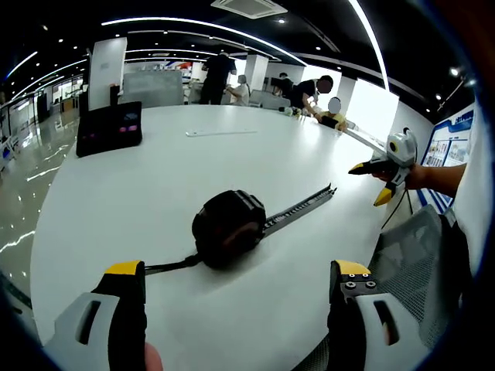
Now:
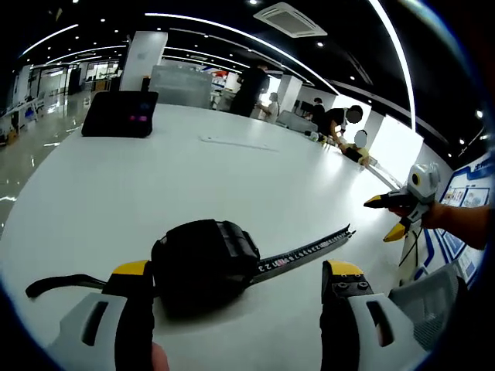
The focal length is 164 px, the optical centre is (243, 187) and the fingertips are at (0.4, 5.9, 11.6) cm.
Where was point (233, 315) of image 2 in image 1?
[250, 266]
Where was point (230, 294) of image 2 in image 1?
[249, 245]
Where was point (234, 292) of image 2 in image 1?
[252, 244]
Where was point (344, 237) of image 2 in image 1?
[328, 194]
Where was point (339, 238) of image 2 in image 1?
[323, 195]
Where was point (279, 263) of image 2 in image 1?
[279, 219]
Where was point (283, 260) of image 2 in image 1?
[281, 217]
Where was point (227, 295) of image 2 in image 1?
[247, 247]
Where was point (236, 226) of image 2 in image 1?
[245, 192]
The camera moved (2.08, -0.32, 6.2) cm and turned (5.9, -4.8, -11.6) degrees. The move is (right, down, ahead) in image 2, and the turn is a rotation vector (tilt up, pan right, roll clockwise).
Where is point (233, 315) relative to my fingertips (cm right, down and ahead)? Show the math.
Same point in image 1: (250, 266)
Lens distortion: too large to triangulate
Depth by eye ≈ 12.5 cm
Right of the camera ≈ -1.0 cm
Down from the camera ≈ 12.6 cm
Offset = (right, down, depth) - fingertips = (-1.0, 12.6, 12.5) - (0.4, 5.9, 11.6) = (-1.4, 6.7, 0.9) cm
Between the fingers? no
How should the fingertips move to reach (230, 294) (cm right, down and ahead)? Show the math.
Same point in image 1: (249, 245)
Lens distortion: too large to triangulate
Depth by eye ≈ 13.0 cm
Right of the camera ≈ -1.2 cm
Down from the camera ≈ 10.0 cm
Offset = (right, down, depth) - fingertips = (-1.2, 10.0, 13.0) - (0.4, 5.9, 11.6) = (-1.6, 4.1, 1.4) cm
Between the fingers? no
